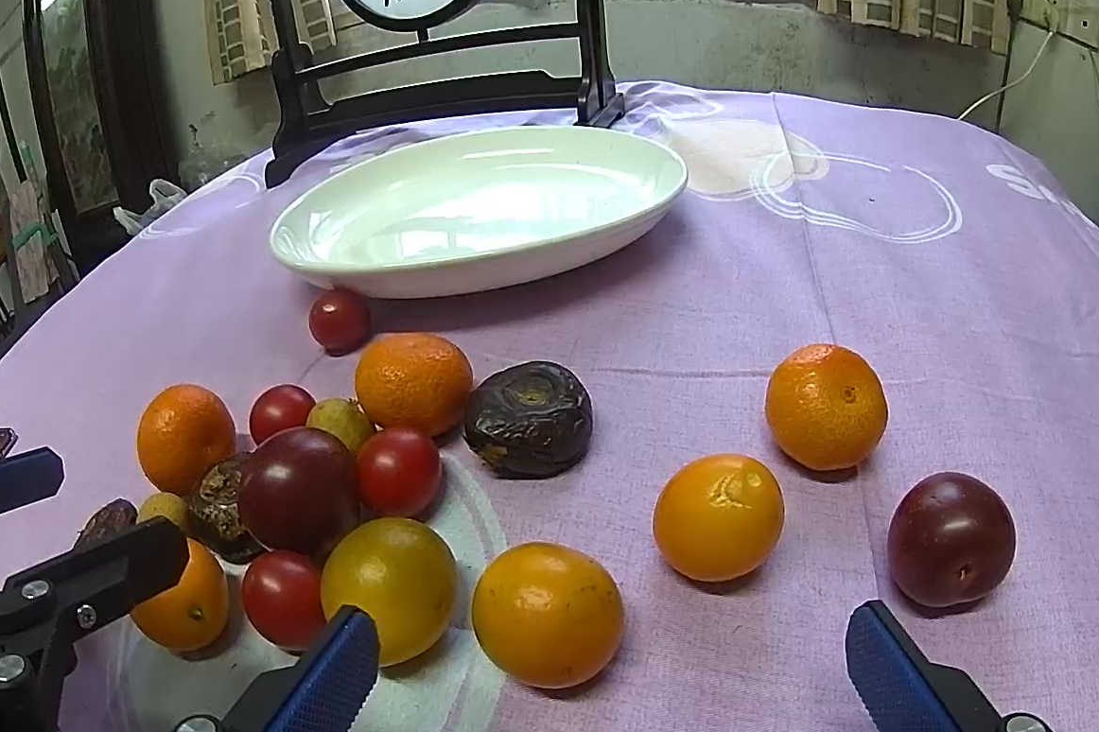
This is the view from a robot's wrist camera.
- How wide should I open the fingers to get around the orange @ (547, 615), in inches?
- Probably around 1.5 inches.
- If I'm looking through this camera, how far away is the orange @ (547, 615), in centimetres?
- The orange @ (547, 615) sits about 12.7 centimetres away.
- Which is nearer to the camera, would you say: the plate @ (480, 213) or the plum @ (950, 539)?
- Closer: the plum
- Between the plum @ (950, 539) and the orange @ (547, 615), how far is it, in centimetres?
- Estimated: 10.6 centimetres.
